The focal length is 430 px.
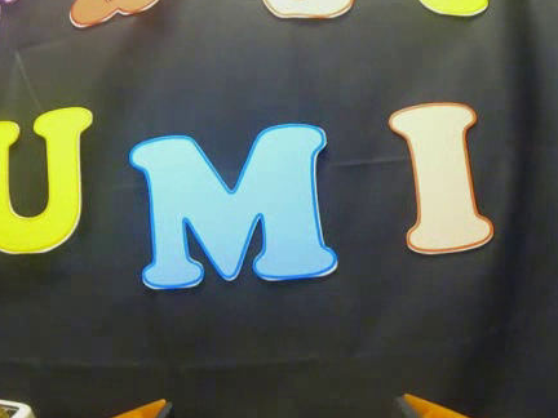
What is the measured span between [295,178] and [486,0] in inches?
25.59

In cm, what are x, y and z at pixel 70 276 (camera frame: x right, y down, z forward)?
(-39.3, 14.0, 70.2)

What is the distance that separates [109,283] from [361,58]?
670 mm

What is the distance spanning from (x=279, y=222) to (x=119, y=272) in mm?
308

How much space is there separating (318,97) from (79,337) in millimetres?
682

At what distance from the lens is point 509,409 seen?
0.656 m

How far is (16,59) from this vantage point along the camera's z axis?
718 mm

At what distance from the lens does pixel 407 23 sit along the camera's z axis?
743 millimetres

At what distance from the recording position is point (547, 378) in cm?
62.1

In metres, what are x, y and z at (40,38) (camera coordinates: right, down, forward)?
(-0.516, -0.432, 0.725)

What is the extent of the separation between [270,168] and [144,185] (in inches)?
9.01

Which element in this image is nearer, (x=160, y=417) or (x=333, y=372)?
(x=160, y=417)

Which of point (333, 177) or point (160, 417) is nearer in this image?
point (160, 417)

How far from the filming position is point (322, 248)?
71.0cm

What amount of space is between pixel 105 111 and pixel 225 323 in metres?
0.500

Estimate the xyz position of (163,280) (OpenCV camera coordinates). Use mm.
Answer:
(-205, 142, 705)

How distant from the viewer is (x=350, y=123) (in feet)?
2.386

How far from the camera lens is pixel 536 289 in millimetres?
668

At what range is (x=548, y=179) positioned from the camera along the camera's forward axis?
2.219 feet

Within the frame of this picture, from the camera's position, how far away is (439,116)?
720 millimetres
